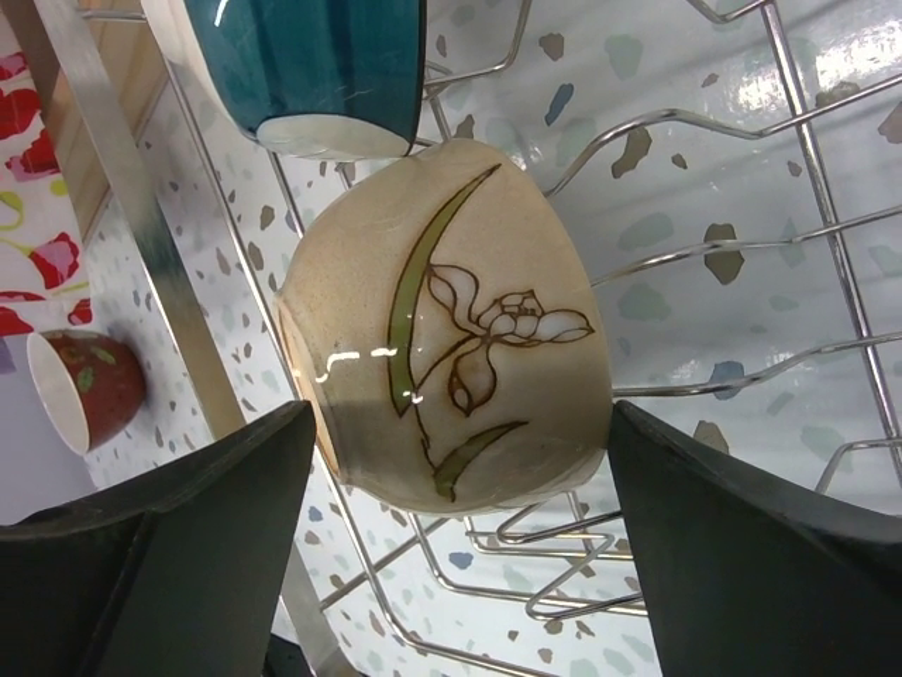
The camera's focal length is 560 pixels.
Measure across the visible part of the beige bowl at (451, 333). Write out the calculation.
Physical span ≈ 9.6 cm
Edges: (379, 169), (509, 506)
Span in pixels = sqrt((509 - 379)^2 + (506 - 169)^2) = 361 px
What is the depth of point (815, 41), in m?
0.154
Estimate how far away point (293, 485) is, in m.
0.134
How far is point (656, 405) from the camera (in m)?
0.216
